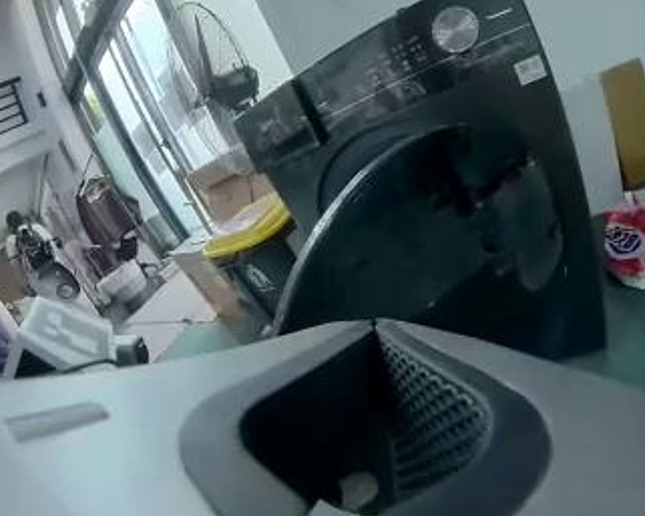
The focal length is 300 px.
Question: How far away does point column 386, row 109 sit from the point where this was shot in meters?
Answer: It's 0.43m away.

Question: How far away does point column 97, row 133 sit from the point where this was shot in meters?
Answer: It's 3.29m away.

Question: How far away does point column 159, row 195 sit from the point where this was shot in meters?
Answer: It's 3.20m away.

Question: How far away does point column 127, row 203 sit from the point where this was shot in meters?
Answer: It's 3.53m away.

Question: How far away does point column 443, row 25 sit from the point where this was shot in meters?
Answer: It's 0.30m away.

Question: How far away does point column 119, row 255 sit from the point where this was shot in meters?
Answer: It's 3.57m away.

Question: What's the distance to point column 390, row 31 from the camera position in meters?
Answer: The depth is 0.35m.

Question: Point column 119, row 255 from point column 443, row 25, distance in meters?
Answer: Straight line: 4.22m.

